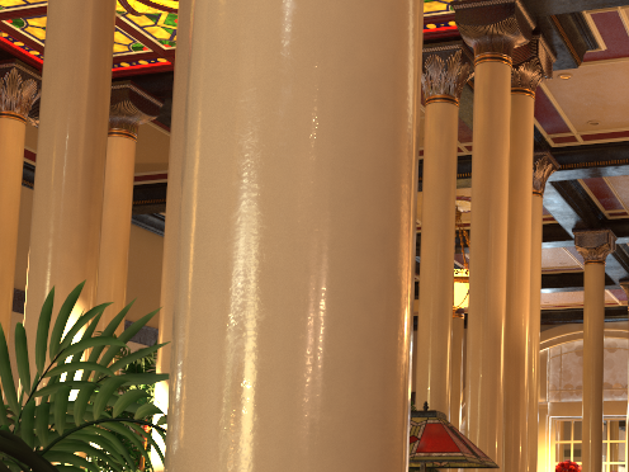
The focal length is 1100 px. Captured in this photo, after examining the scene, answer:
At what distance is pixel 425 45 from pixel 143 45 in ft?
10.7

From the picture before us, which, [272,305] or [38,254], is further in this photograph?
[38,254]

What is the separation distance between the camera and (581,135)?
586 inches

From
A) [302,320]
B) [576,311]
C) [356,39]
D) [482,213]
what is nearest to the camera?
[302,320]

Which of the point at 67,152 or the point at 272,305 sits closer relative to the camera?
the point at 272,305

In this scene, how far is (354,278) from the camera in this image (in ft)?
5.08

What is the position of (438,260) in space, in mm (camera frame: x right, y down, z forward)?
(1260, 242, 11319)

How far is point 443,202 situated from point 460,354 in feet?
40.4

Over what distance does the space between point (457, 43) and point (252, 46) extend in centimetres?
1026

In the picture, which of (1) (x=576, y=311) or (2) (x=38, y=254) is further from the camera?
(1) (x=576, y=311)

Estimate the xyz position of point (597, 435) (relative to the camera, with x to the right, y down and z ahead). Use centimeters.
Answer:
(465, 323, 1746)

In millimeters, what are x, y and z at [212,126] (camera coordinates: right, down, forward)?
(-138, -149, 1634)

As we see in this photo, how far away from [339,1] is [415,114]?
0.66ft

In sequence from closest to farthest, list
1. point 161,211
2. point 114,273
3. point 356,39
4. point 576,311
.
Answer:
1. point 356,39
2. point 114,273
3. point 161,211
4. point 576,311

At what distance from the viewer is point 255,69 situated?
1617 mm

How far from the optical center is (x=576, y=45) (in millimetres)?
11796

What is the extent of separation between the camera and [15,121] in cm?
1319

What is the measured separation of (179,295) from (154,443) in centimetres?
43

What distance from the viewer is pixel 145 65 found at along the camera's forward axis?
44.9ft

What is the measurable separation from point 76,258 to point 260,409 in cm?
485

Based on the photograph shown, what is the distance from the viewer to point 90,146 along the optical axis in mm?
6369

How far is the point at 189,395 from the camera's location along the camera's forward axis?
1556 millimetres

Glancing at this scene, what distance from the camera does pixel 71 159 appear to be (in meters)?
6.31
